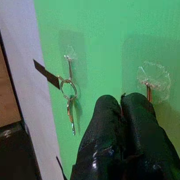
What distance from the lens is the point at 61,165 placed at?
379mm

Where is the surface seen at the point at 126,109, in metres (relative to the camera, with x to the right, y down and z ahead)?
(0.019, 0.010, 0.090)

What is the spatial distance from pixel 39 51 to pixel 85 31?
0.470 ft

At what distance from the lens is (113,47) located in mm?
127

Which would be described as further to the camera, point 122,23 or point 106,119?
point 122,23

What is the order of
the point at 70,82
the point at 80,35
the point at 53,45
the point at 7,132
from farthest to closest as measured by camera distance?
the point at 7,132 > the point at 53,45 > the point at 70,82 > the point at 80,35

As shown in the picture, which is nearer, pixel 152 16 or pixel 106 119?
pixel 106 119

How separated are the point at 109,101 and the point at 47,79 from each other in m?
0.197

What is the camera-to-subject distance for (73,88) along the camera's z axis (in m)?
0.197

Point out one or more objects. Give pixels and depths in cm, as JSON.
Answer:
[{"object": "empty hook", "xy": [152, 76], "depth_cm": 10.4}]

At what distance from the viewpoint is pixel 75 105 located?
21.0 cm

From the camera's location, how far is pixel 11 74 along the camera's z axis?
1.892 feet

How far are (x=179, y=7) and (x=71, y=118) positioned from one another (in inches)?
6.34

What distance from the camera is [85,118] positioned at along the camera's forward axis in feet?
0.653

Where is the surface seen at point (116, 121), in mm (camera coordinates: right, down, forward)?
(11, 13, 73)

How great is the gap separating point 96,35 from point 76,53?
4.0cm

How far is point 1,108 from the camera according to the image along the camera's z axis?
23.41 inches

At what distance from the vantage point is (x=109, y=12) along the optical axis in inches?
4.74
